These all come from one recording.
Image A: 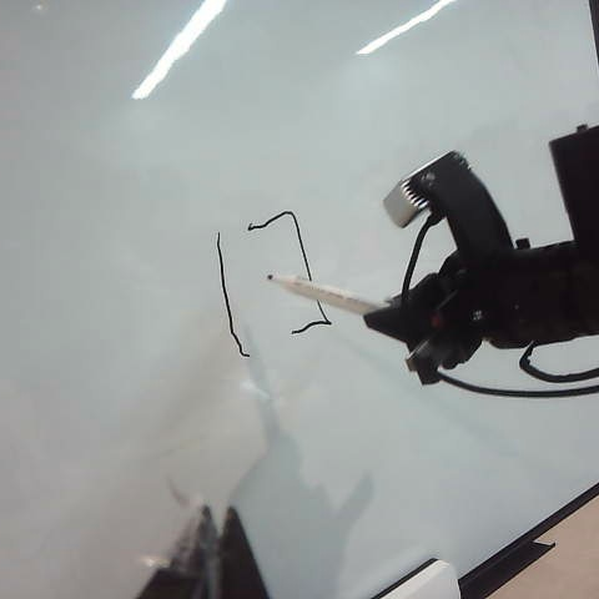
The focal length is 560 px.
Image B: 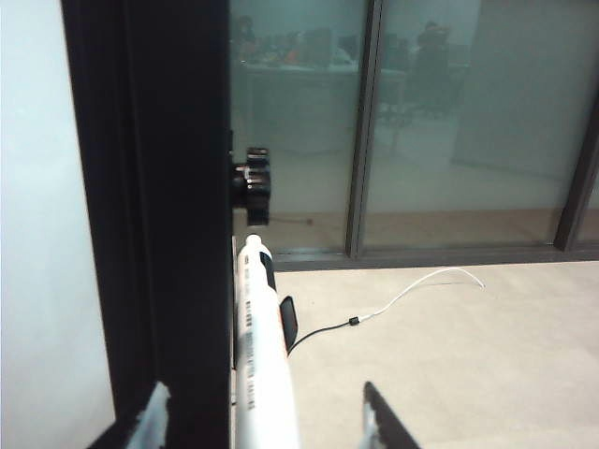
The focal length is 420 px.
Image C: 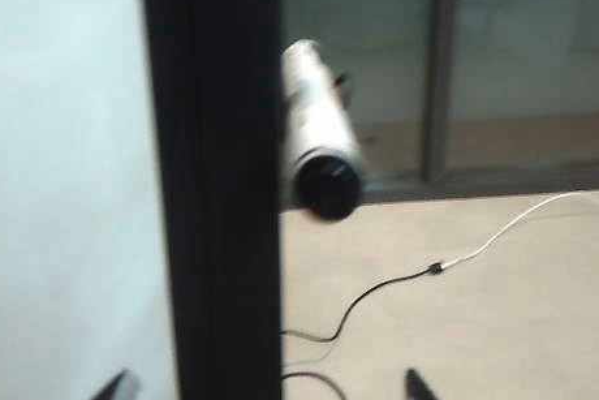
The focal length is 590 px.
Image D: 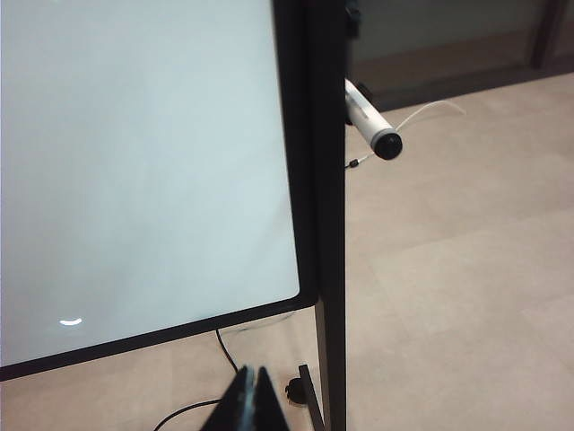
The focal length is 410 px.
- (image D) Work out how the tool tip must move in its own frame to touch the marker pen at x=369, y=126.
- right 4.8 cm, up 0.5 cm and forward 15.7 cm
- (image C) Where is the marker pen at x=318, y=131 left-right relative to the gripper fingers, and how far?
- right 0.6 cm
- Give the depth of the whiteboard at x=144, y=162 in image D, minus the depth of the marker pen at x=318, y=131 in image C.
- 11.3 cm
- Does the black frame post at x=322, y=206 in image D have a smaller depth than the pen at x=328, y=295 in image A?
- yes
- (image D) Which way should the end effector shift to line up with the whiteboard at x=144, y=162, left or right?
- left
